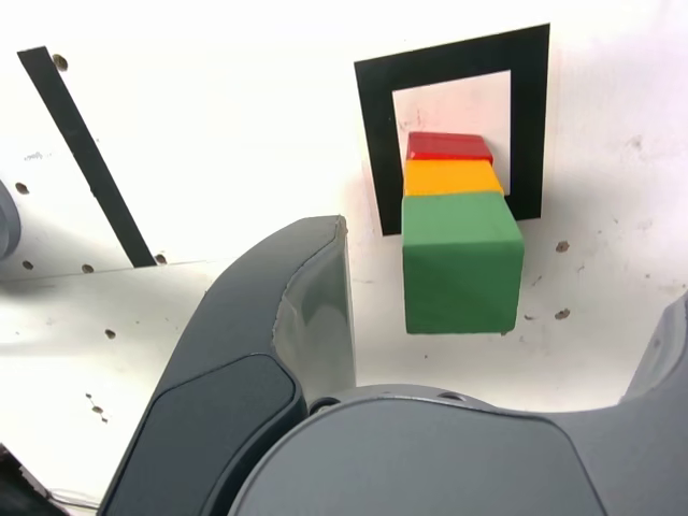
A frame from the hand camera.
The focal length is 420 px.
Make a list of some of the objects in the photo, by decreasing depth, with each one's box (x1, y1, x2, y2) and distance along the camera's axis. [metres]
red block: [406, 132, 493, 164], 0.217 m
yellow block: [404, 160, 504, 196], 0.188 m
green block: [402, 192, 525, 333], 0.143 m

